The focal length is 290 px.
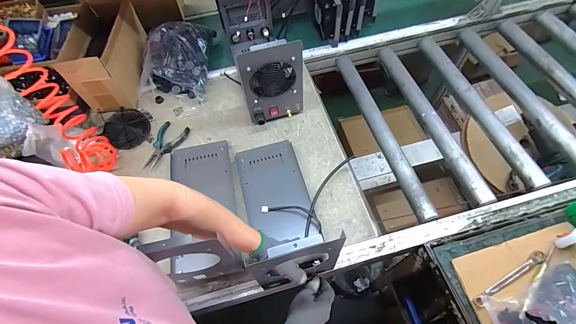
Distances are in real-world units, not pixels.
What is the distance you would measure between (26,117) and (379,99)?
1786 millimetres

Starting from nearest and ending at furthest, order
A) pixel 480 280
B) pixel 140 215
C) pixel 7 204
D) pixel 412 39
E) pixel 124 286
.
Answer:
pixel 7 204
pixel 124 286
pixel 140 215
pixel 480 280
pixel 412 39

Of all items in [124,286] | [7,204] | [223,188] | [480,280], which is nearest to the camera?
[7,204]

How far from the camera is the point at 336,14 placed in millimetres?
891

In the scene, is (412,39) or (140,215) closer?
(140,215)

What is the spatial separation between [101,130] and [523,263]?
1.105 meters

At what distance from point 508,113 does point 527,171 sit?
0.417 meters

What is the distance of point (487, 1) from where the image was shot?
100.6cm

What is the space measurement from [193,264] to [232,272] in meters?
0.102

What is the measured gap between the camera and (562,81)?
0.929m

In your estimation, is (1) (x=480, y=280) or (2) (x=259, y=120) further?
(2) (x=259, y=120)

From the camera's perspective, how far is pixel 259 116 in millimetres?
797

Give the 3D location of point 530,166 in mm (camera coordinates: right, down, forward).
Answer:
(629, 12, 760)

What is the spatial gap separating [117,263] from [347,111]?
149.7cm

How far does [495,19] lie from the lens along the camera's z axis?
1.048 meters

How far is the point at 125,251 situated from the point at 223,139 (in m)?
0.508

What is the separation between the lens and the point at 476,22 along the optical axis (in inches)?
40.84

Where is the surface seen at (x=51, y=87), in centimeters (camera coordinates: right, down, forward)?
(-63.8, -20.1, 79.1)

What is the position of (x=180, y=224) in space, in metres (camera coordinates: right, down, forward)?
(-0.167, 0.097, 0.455)

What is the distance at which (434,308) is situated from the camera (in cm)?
91.0

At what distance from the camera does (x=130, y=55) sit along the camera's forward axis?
37.18 inches

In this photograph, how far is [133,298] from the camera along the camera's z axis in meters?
0.301

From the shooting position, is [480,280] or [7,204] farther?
[480,280]
